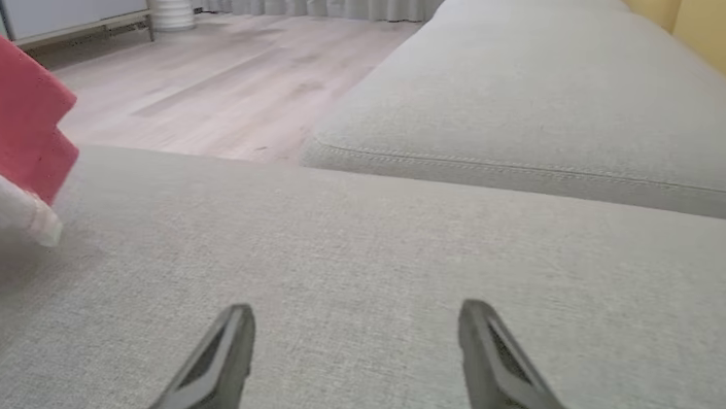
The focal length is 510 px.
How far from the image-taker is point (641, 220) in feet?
1.023

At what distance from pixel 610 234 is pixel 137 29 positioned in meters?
3.385

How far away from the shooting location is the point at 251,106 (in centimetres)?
183.5

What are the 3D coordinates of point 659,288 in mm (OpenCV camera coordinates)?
(140, 40, 238)

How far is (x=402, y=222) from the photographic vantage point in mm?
295

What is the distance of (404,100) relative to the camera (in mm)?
609

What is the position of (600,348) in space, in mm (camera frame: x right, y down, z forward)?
(94, 57, 197)

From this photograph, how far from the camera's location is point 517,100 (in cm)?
59.0

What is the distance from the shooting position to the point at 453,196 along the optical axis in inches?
13.73

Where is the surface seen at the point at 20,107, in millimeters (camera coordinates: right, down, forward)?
(-162, -46, 242)

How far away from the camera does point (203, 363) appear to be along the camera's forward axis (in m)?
0.090

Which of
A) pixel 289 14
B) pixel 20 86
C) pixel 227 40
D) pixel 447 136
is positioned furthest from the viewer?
pixel 289 14

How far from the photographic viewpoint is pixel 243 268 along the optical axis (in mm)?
242

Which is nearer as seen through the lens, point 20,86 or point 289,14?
point 20,86

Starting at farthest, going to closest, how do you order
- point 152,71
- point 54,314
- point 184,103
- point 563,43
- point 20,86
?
point 152,71
point 184,103
point 563,43
point 20,86
point 54,314

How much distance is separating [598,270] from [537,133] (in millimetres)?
306

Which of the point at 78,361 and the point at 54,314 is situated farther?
the point at 54,314

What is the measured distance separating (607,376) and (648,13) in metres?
1.615

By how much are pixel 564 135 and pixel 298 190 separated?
31.2 cm

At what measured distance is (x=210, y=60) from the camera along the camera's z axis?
2.503 meters

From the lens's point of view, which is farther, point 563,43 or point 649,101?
point 563,43

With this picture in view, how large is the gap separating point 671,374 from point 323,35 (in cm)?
305.0

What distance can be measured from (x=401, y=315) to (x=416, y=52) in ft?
2.305
